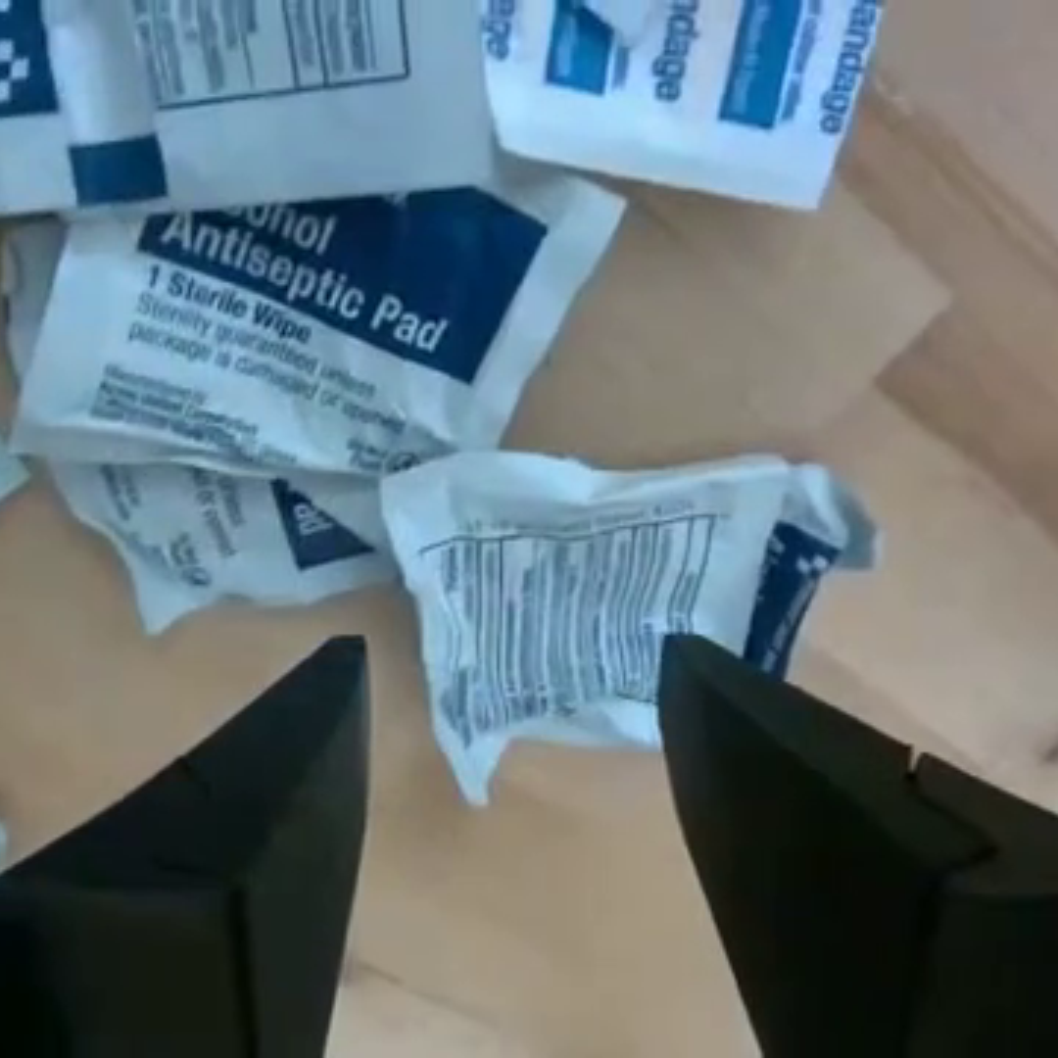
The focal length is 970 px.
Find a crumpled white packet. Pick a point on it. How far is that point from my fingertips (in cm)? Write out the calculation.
Where the fingertips would meet: at (546, 696), depth ≈ 10.9 cm
Crumpled white packet: at (606, 598), depth ≈ 12.1 cm
Ahead = object depth − fingertip depth = 12.1 − 10.9 = 1.2 cm
Right of the fingertips ≈ 0.9 cm
Down from the fingertips ≈ -1.0 cm
Distance = √(ahead² + right² + down²) = √(1.2² + 0.9² + (-1.0)²) = 1.8 cm
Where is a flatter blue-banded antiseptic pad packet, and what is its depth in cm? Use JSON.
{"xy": [307, 324], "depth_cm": 10.2}
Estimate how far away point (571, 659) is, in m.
0.12
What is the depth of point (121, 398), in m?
0.10
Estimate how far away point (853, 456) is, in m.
0.12
